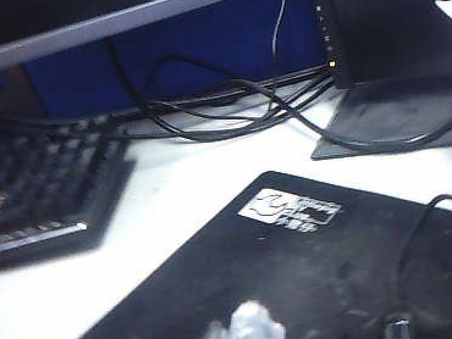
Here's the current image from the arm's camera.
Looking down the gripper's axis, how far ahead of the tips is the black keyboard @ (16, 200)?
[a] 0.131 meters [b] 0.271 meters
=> b
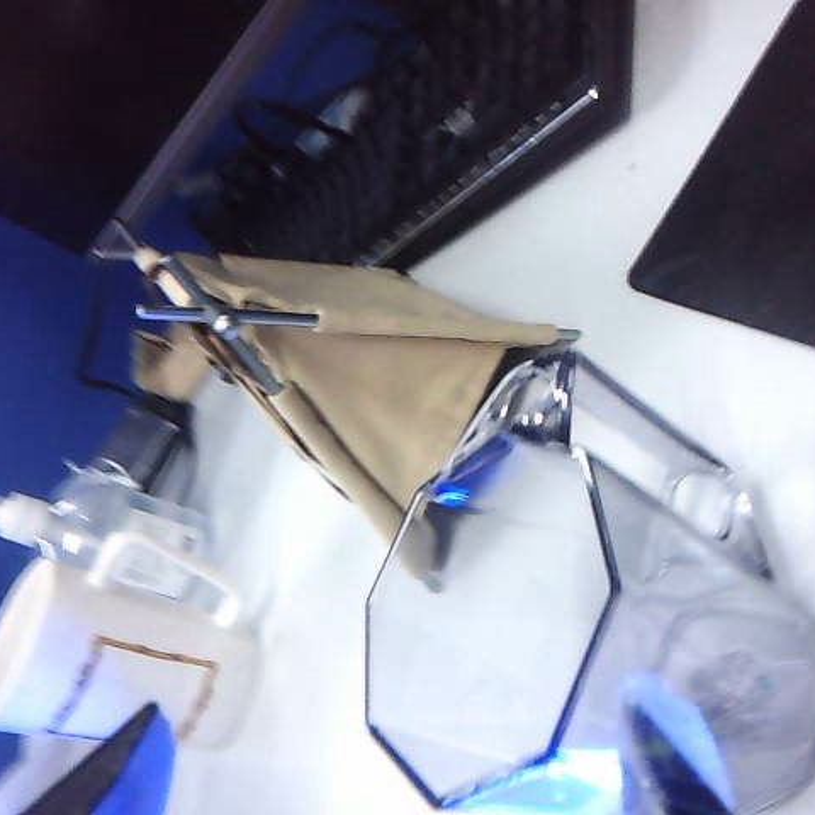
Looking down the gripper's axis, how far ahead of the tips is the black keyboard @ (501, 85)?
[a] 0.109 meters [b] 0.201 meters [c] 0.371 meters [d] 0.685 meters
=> c
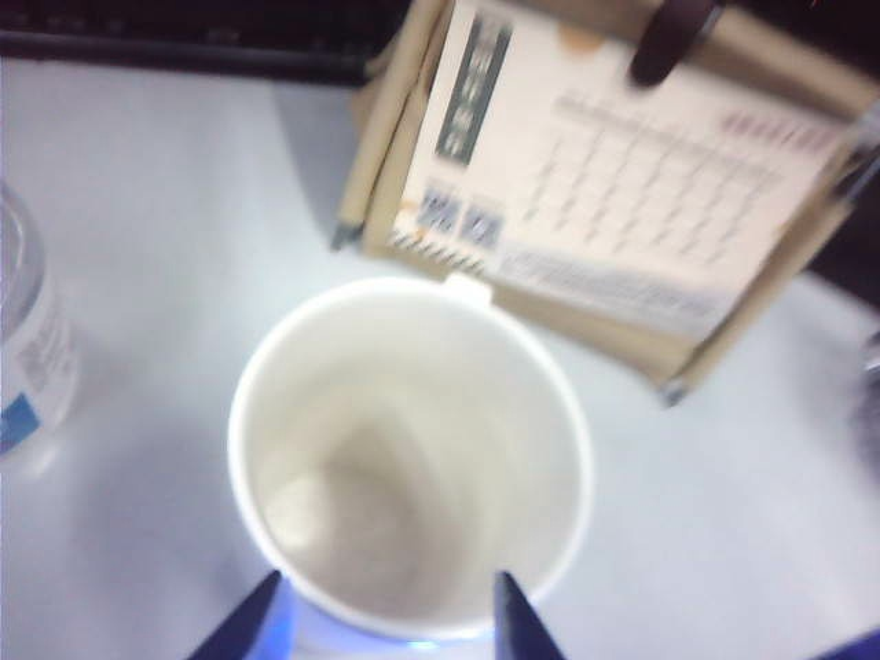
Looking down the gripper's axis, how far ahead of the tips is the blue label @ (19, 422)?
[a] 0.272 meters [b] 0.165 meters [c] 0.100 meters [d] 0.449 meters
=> c
